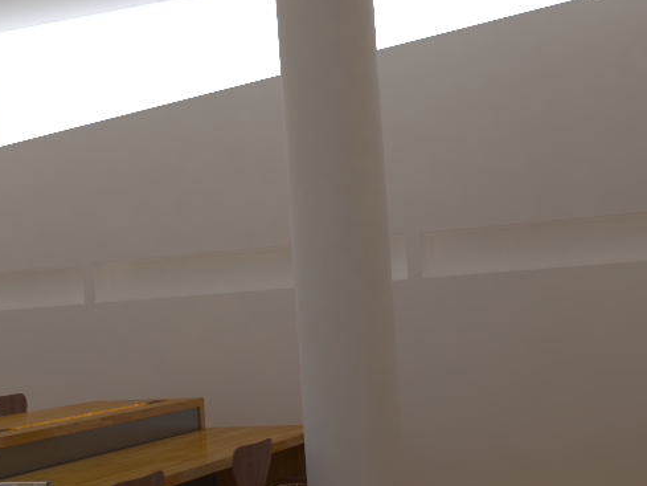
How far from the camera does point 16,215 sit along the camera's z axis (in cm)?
780

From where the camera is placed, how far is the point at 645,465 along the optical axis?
6297 mm

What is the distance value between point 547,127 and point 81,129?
118 inches

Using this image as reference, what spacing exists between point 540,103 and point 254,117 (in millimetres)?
1724

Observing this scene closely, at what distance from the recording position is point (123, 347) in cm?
748

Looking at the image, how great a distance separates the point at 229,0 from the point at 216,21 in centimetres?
15

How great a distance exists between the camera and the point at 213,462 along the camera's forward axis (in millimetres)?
5044

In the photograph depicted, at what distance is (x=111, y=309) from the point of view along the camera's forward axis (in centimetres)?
752

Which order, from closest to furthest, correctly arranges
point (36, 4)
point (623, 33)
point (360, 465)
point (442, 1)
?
point (360, 465) < point (623, 33) < point (442, 1) < point (36, 4)

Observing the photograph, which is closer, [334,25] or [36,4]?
[334,25]

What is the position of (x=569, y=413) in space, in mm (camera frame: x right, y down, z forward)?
(1350, 939, 6450)

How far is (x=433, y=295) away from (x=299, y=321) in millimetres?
1839

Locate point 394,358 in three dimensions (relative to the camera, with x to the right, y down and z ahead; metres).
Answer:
(0.31, 0.50, 5.06)

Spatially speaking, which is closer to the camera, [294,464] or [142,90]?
[294,464]

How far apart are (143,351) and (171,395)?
338 millimetres

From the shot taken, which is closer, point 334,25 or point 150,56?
point 334,25

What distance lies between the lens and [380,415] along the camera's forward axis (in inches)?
195

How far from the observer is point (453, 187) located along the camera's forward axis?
22.1 ft

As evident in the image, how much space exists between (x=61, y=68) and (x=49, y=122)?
366 millimetres

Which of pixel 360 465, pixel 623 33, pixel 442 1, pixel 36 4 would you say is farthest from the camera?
pixel 36 4

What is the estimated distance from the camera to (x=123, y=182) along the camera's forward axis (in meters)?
7.51

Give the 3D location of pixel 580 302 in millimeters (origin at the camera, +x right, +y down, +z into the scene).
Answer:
(1397, 328, 6451)

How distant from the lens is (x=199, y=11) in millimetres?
7488
